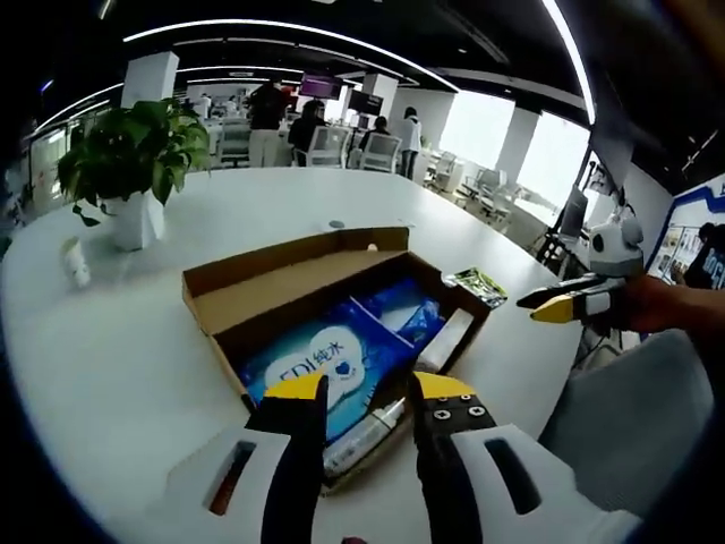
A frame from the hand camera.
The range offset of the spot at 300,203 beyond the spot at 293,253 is 26 centimetres.
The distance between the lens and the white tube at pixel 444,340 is 26 centimetres.
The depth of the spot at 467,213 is 99 centimetres.
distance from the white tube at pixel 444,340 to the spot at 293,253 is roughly 27 centimetres
